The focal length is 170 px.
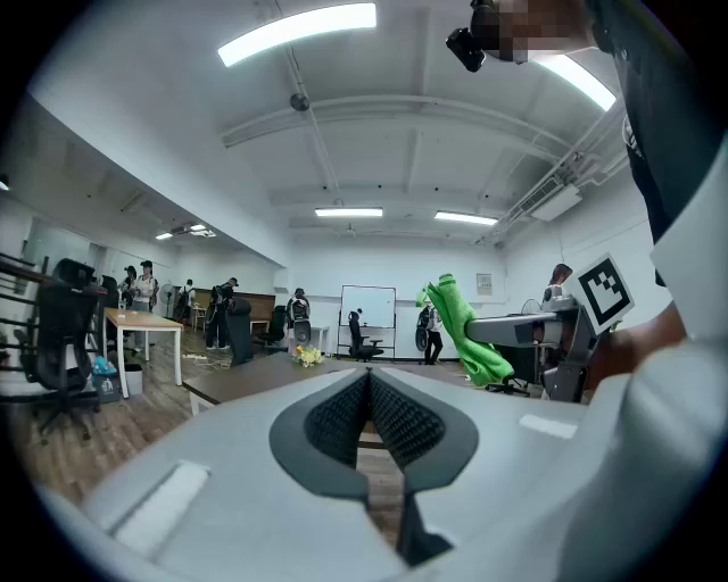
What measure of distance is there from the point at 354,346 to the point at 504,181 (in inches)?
153.01

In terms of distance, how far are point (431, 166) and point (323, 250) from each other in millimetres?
2975

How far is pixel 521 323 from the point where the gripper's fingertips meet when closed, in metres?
0.153

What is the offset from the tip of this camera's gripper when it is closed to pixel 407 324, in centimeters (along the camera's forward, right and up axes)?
(364.0, 92.7, -82.5)

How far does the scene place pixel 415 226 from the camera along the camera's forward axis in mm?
3626

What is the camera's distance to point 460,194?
2.776 meters

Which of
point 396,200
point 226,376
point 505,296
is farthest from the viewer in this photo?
point 505,296

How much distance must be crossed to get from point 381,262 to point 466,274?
2095 millimetres

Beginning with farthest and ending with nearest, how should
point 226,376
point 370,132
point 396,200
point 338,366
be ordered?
point 396,200
point 370,132
point 338,366
point 226,376

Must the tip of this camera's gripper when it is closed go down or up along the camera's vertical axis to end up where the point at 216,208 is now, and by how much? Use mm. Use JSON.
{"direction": "up", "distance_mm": 1116}

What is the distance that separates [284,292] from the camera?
13.071 ft

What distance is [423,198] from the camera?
2.833 m

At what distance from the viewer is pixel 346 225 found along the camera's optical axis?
3813 millimetres

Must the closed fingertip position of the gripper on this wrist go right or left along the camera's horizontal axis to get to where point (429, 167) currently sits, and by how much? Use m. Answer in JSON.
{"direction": "right", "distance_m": 0.993}

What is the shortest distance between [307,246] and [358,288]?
1782 millimetres

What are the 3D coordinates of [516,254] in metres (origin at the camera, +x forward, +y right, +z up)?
(3.191, 3.499, 0.739)

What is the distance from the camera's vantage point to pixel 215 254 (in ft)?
14.019

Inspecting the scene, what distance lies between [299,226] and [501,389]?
4778mm

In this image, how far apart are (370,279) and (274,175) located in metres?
2.870

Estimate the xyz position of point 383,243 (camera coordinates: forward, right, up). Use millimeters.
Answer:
(4086, 427, 1026)

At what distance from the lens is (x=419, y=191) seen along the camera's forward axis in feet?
9.344

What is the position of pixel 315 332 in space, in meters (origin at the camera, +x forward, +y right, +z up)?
(3.908, -1.209, -1.117)

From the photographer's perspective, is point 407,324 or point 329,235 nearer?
point 407,324

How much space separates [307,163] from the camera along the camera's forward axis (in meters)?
2.302

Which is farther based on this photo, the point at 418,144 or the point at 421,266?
the point at 421,266

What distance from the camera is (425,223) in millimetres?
3612
